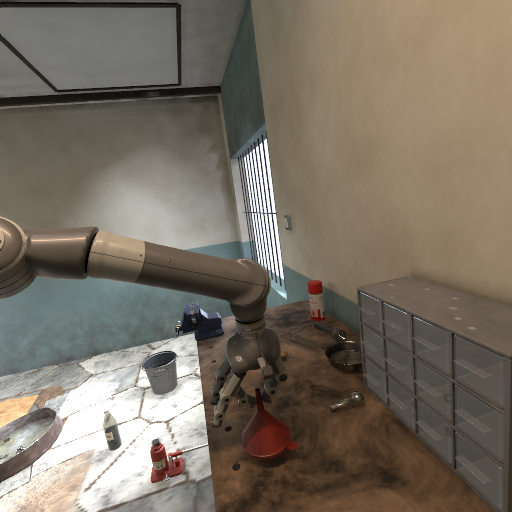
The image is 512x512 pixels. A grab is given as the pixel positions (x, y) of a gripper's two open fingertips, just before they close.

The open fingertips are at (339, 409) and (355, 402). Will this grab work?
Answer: No

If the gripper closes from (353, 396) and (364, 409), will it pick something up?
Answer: Yes

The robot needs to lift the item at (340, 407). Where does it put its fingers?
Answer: [[338, 400], [348, 415]]

